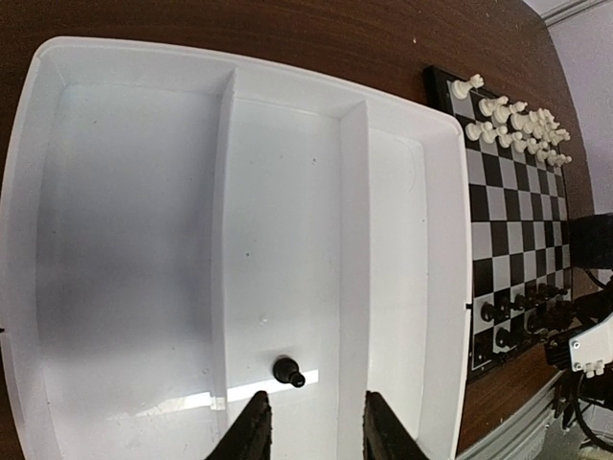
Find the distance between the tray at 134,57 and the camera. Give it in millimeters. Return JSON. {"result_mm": 125}
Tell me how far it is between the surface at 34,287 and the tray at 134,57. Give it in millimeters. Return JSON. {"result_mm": 127}
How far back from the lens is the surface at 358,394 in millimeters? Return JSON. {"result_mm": 184}
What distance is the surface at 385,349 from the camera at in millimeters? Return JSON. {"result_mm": 214}
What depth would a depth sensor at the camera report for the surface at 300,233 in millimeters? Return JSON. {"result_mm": 191}
